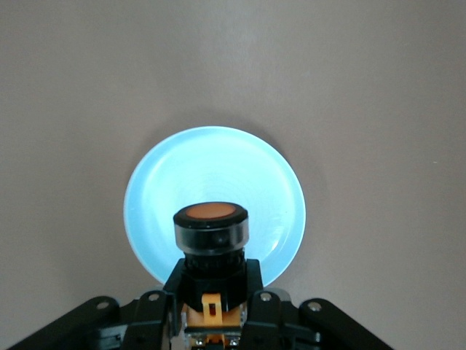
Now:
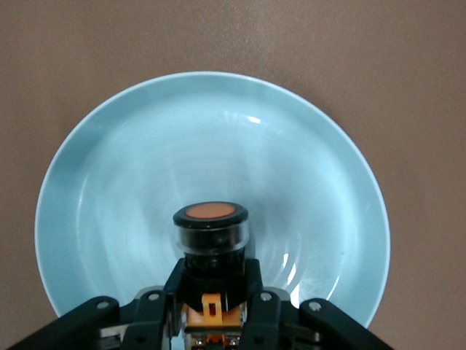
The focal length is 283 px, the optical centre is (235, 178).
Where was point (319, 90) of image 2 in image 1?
[265, 128]
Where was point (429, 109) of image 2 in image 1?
[321, 133]
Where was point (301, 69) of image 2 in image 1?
[255, 118]
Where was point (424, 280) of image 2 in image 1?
[331, 223]
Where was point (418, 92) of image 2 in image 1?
[315, 125]
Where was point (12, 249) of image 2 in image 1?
[107, 225]
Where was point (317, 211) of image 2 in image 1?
[270, 190]
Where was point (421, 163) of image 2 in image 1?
[321, 161]
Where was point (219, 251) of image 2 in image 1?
moved
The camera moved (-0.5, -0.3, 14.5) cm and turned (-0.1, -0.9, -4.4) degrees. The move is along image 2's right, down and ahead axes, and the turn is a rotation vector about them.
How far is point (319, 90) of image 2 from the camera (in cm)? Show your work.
In image 1: (265, 128)
Lens distortion: small
Without the rotation = (265, 128) rotated by (0.1, 0.9, 4.4) degrees = (273, 130)
Shift in x = 273 - 319 = -46 px
Pixels from centre = 273 - 235 = 38 px
Depth = (focal length * move right - pixels from centre * move ahead) / shift = (283 * (-0.5) - 38 * 14.5) / (-46) = (-141.5 - 551) / (-46) = -692.5 / (-46) = 15.1 cm
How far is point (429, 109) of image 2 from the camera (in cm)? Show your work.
In image 1: (321, 133)
Lens distortion: small
Without the rotation = (321, 133) rotated by (0.1, 0.9, 4.4) degrees = (329, 139)
Shift in x = 329 - 429 = -100 px
Pixels from centre = 329 - 235 = 94 px
Depth = (focal length * move right - pixels from centre * move ahead) / shift = (283 * (-0.5) - 94 * 14.5) / (-100) = (-141.5 - 1363) / (-100) = -1504.5 / (-100) = 15.0 cm
